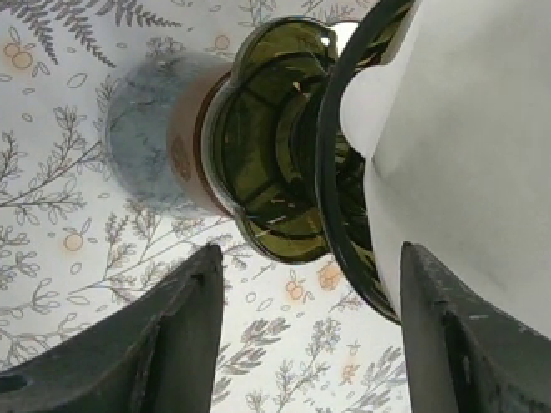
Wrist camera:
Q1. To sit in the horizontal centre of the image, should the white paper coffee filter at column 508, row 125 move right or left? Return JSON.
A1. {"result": "left"}

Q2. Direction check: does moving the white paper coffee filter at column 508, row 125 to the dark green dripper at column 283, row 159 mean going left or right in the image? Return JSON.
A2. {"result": "left"}

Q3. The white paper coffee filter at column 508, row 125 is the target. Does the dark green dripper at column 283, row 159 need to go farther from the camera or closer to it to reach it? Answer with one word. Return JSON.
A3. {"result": "closer"}

